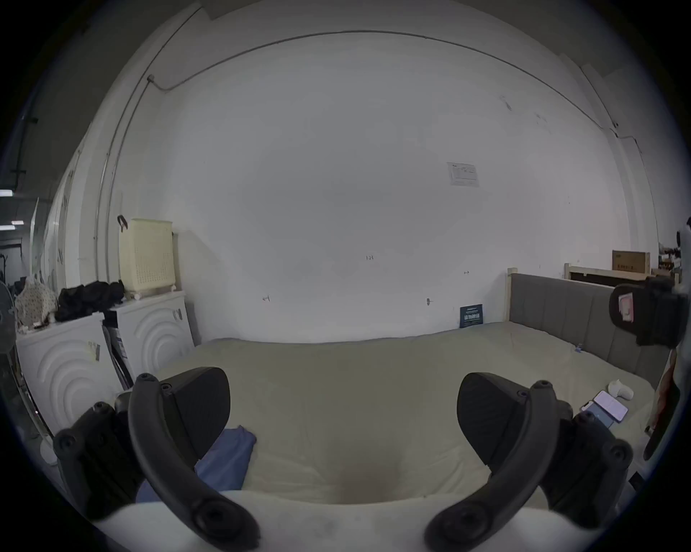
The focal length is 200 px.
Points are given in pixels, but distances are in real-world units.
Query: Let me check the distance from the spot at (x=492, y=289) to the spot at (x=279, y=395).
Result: 1356 millimeters.
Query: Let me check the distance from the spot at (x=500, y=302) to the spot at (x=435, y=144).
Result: 1149 millimeters.
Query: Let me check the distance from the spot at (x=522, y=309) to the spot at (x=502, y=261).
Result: 366 millimeters.
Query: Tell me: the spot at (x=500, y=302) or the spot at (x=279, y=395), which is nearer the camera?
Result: The spot at (x=279, y=395).
